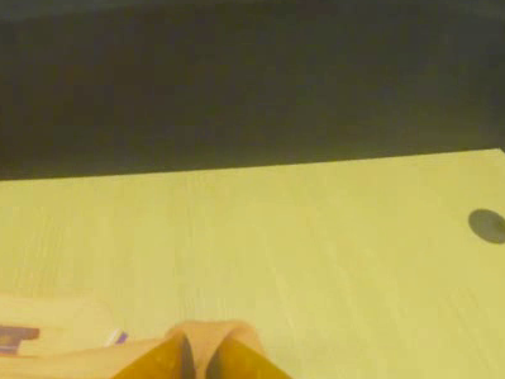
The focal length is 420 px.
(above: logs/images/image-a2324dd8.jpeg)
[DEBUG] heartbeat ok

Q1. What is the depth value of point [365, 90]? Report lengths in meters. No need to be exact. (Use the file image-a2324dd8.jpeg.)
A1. 0.41

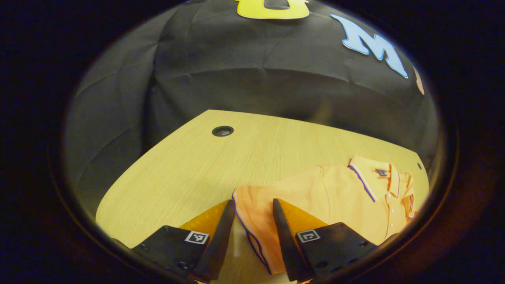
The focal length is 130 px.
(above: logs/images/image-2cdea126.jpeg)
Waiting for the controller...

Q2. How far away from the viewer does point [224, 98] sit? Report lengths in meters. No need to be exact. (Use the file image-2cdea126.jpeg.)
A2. 0.47

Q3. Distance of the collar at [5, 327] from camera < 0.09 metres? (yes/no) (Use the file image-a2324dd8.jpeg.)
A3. no

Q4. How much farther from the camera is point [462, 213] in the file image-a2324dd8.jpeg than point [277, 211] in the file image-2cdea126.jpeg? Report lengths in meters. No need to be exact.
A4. 0.27

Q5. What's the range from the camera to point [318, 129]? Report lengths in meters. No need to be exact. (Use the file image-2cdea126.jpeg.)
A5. 0.33

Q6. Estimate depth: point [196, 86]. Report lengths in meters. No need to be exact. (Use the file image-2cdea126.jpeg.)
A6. 0.47

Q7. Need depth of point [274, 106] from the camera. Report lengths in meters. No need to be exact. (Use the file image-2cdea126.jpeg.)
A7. 0.43

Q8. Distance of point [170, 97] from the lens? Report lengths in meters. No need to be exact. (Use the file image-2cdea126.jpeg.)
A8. 0.53

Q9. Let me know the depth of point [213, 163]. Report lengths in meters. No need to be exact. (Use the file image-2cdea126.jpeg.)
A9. 0.20

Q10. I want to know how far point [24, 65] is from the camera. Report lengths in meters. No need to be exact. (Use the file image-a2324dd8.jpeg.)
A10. 0.32

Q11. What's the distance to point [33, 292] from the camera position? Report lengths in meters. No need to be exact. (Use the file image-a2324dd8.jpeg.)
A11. 0.27

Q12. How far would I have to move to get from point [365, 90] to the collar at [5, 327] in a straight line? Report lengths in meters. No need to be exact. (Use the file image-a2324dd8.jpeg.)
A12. 0.41

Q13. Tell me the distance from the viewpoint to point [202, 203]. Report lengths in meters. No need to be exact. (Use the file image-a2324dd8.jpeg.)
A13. 0.37

